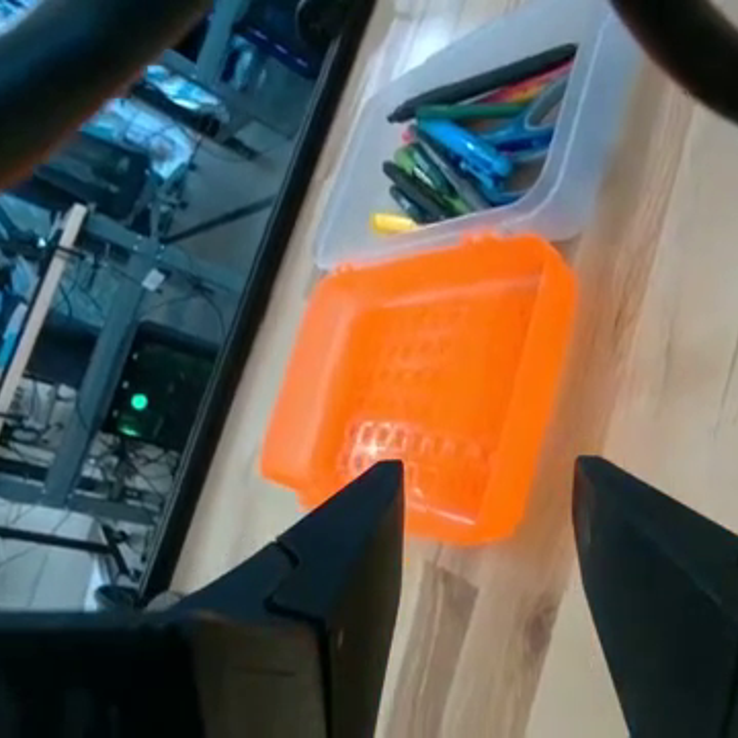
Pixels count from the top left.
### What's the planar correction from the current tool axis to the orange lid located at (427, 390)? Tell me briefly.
Move the gripper 1.3 cm left and 7.2 cm down.

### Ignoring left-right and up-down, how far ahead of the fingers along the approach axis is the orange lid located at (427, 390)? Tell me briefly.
Looks like 23.3 cm.

